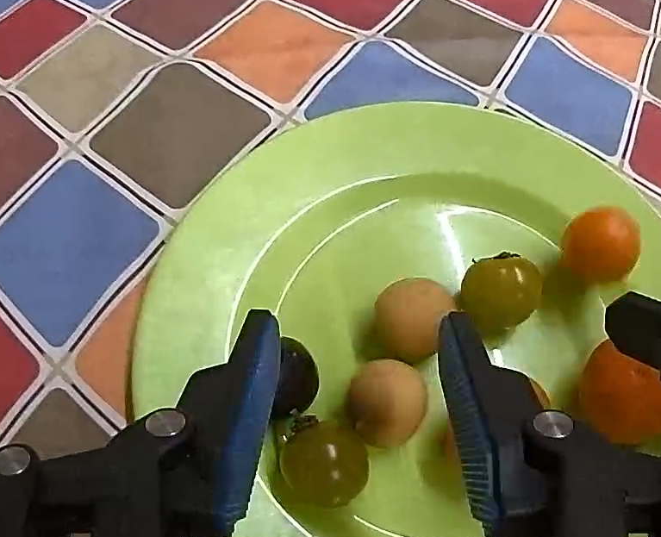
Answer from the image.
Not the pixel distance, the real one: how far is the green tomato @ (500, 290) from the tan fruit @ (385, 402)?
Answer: 2in
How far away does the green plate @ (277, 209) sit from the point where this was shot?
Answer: 8in
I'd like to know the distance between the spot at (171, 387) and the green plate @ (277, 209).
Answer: 3in
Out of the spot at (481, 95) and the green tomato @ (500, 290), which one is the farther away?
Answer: the spot at (481, 95)
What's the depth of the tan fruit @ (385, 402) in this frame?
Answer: 6in
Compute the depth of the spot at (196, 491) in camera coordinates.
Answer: 3in
